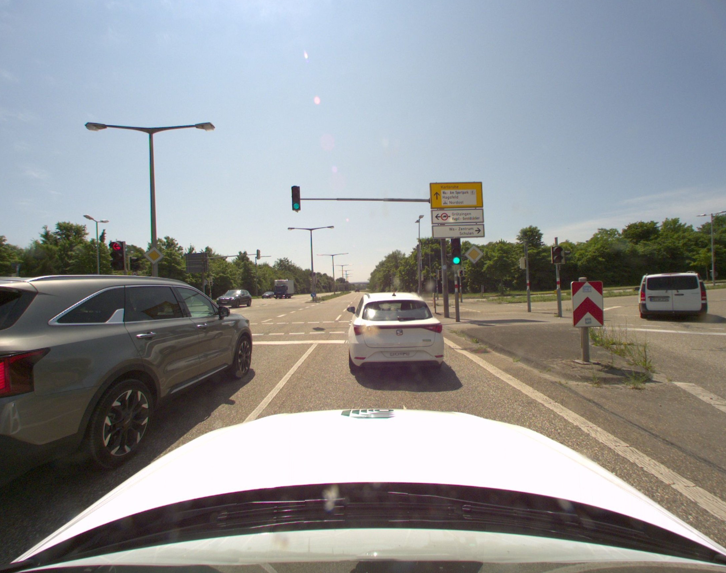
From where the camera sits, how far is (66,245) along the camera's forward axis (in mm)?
47631

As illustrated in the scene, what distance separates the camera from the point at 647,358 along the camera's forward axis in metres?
5.42

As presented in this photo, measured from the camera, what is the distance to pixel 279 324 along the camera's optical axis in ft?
47.9

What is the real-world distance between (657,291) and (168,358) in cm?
1597

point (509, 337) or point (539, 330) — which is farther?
point (539, 330)

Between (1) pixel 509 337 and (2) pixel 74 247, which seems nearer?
(1) pixel 509 337

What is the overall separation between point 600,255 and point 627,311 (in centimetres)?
4739

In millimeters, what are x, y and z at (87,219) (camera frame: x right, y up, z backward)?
(-21318, 5131, -24893)

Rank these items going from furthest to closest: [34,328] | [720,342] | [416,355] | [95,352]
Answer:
[720,342] → [416,355] → [95,352] → [34,328]

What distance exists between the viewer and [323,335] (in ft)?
34.9

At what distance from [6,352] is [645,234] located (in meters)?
81.4

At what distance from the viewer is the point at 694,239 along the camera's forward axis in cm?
5682

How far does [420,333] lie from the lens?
517 centimetres

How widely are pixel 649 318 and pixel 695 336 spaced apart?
17.1ft

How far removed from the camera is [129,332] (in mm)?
3035

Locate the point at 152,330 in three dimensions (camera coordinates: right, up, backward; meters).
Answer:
(-2.19, -0.45, -3.36)

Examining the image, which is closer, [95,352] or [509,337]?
[95,352]

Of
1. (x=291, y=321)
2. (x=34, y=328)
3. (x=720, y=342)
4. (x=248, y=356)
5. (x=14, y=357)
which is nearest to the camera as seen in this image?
(x=14, y=357)

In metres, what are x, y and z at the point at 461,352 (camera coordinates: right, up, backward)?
(2.20, -1.45, -7.18)

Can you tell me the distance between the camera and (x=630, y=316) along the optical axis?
14.0 m

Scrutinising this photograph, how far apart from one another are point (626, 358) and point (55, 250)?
66.8m

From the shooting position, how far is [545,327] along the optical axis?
10318mm

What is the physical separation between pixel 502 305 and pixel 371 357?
20.4 metres
